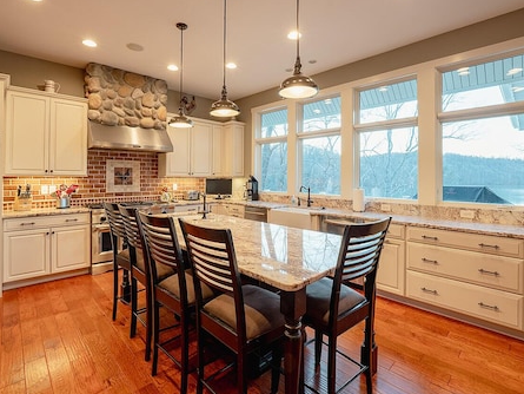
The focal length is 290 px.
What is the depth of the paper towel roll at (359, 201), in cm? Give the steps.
Edges: (359, 188), (358, 212)
Physical span ≈ 32.2 cm
Span in the image = √((359 - 358)² + (212 - 188)²) = 24 px
Distance = focal length · physical span / span in the image = 290 · 32.2 / 24 = 389.1 cm
